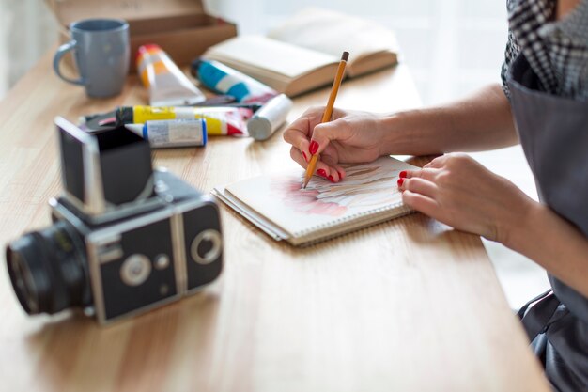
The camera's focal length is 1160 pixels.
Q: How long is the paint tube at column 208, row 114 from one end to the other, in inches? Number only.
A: 6.1
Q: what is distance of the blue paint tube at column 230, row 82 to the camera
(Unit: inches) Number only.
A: 57.9
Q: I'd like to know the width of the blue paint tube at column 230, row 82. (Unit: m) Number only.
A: 0.032
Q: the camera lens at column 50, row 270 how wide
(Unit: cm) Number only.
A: 6.7
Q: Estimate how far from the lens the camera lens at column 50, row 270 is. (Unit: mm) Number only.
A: 944
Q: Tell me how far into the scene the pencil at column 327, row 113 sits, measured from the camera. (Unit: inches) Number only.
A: 48.7
